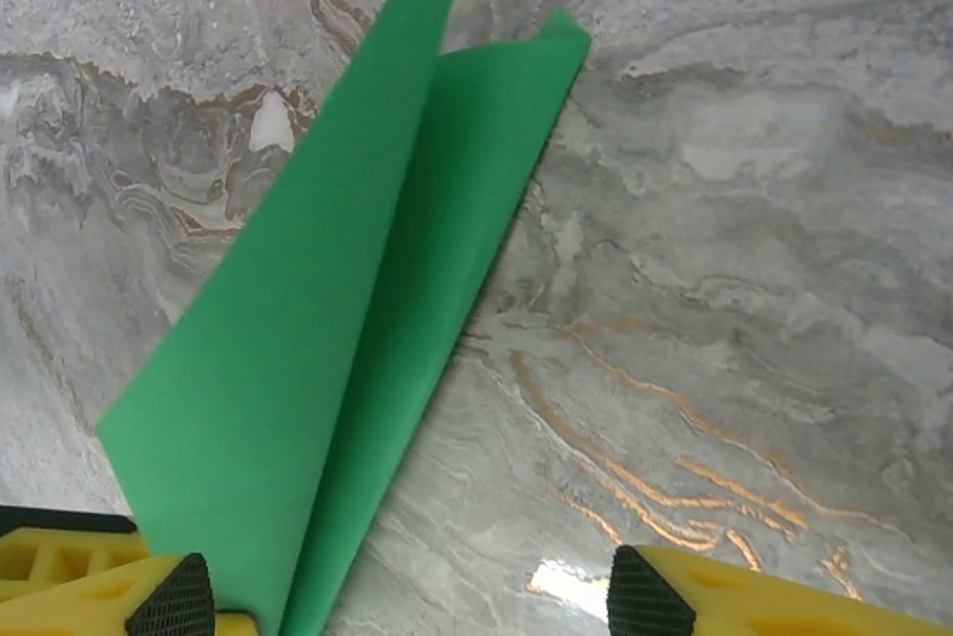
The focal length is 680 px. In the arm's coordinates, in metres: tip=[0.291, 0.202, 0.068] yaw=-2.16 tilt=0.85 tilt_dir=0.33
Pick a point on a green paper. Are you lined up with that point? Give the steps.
Green paper: at (259, 437)
Spot straight below the gripper: (597, 506)
Error right in the image: about -0.043 m
Error up in the image: about 0.016 m
Image right, in the arm's axes = (cos(yaw), sin(yaw)) = (cos(-2.16), sin(-2.16)) = (-0.556, -0.831)
Image up, in the arm's axes = (-sin(yaw), cos(yaw)) = (0.831, -0.556)
Move = error right * image right + error up * image up = -0.043 * (-0.556, -0.831) + 0.016 * (0.831, -0.556) = (0.037, 0.027) m
Goal = tip + move = (0.291, 0.202) + (0.037, 0.027) = (0.328, 0.229) m
Distance to move = sqrt(0.037^2 + 0.027^2) = 0.046 m
Lined up (within 0.02 m)? 0.046 >= 0.02, so no
